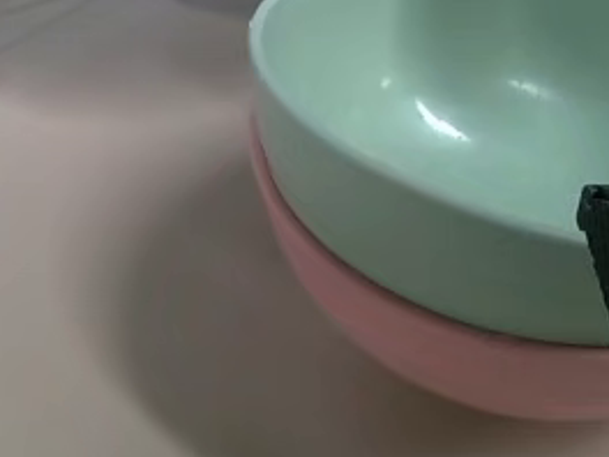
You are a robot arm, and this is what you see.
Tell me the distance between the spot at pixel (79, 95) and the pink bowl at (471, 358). ~0.194 m
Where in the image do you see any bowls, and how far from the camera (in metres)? (540, 185), 0.267 m
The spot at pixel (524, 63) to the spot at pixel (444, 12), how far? ~0.029 m
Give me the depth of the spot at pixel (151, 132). ~0.309 m
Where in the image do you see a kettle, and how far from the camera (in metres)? Not in the image
